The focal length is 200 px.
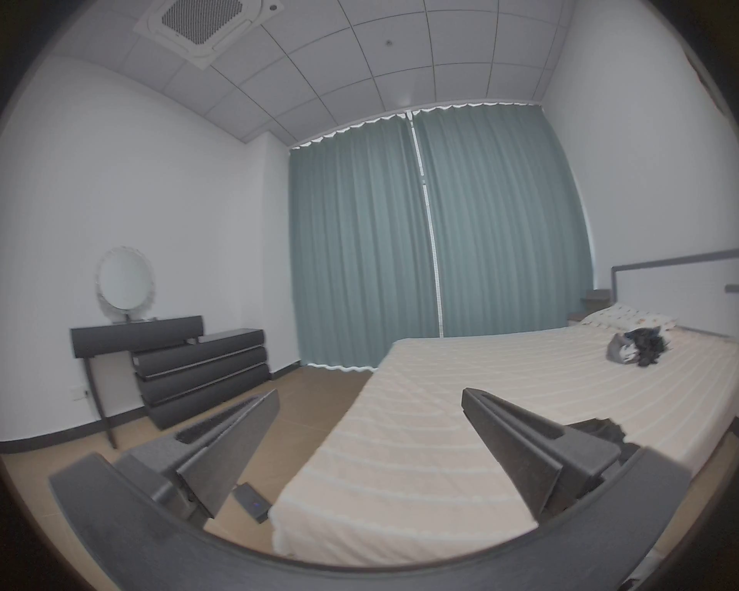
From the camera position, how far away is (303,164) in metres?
2.229

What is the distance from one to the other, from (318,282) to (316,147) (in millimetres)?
1770

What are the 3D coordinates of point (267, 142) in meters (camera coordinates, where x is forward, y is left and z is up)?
(1.883, 1.219, 1.853)

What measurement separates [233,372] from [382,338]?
1451mm

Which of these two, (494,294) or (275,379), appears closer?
(494,294)

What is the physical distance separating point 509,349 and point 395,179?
1.852 metres

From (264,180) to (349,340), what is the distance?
202.9 centimetres

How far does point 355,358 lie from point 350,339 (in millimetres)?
207

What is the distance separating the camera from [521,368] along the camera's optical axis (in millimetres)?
728

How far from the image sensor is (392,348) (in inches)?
53.47

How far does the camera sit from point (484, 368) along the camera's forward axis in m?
0.815

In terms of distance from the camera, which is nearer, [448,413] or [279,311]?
[448,413]

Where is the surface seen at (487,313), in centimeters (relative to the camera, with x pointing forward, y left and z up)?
(170.1, -110.7, -17.0)

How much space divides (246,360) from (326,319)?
0.935 metres

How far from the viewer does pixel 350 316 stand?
6.903 ft

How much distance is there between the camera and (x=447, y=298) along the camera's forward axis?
1809 millimetres

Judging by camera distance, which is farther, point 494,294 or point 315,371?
point 315,371

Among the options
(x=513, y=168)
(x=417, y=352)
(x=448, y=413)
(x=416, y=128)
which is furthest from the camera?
(x=416, y=128)

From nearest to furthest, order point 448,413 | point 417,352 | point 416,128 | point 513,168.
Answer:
point 448,413 → point 417,352 → point 513,168 → point 416,128

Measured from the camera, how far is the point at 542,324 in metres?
1.529

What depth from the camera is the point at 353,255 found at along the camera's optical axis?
2.070 metres

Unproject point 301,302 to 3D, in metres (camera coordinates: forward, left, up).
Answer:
(2.267, 0.780, -0.078)

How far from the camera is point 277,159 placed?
81.50 inches
